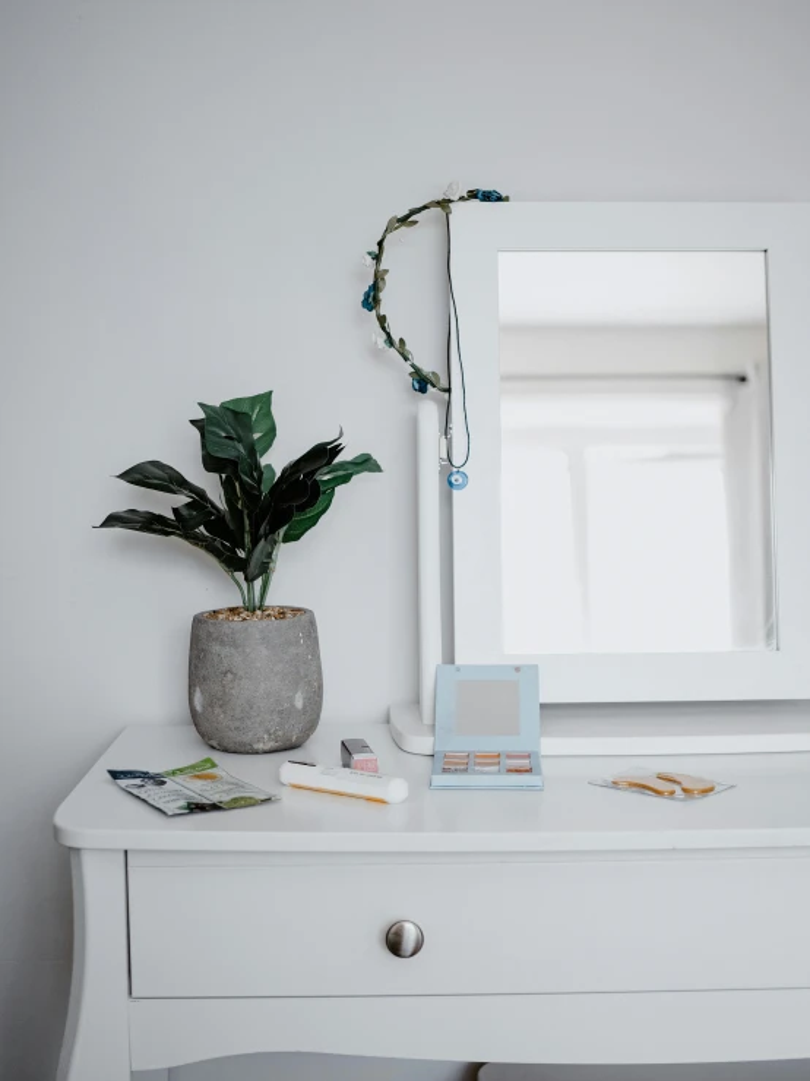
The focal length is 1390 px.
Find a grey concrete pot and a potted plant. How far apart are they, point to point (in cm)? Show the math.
Grey concrete pot: pixel (255, 682), depth ≈ 126.8 cm
Potted plant: pixel (247, 546), depth ≈ 130.6 cm
Gap in the image plane ≈ 12.4 cm
Depth gap = 130.6 - 126.8 = 3.8 cm
Straight-line distance = √(gap in the image plane² + depth gap²) = √(12.4² + 3.8²) = 13.0 cm
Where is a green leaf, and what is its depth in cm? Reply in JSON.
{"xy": [173, 531], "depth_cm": 130.0}
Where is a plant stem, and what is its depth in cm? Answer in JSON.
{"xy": [271, 571], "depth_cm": 133.3}
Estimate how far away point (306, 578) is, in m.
1.441
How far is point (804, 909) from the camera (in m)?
1.116
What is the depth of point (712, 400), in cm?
139.8
